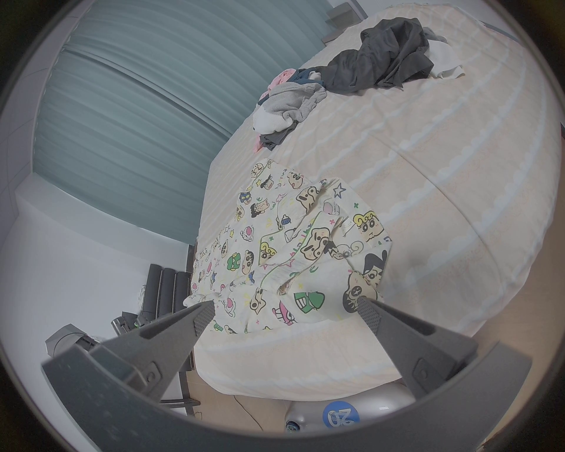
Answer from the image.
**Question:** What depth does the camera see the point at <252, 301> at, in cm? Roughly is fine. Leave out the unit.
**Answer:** 25

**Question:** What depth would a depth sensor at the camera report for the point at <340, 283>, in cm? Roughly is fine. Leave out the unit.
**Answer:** 15

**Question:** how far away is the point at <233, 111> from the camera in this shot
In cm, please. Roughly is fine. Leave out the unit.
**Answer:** 115

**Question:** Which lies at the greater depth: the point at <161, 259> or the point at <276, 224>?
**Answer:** point at <161, 259>

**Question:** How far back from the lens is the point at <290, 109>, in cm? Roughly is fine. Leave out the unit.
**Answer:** 40

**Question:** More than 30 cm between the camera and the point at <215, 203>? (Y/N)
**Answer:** Y

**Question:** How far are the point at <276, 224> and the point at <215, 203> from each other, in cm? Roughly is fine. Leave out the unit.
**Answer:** 51

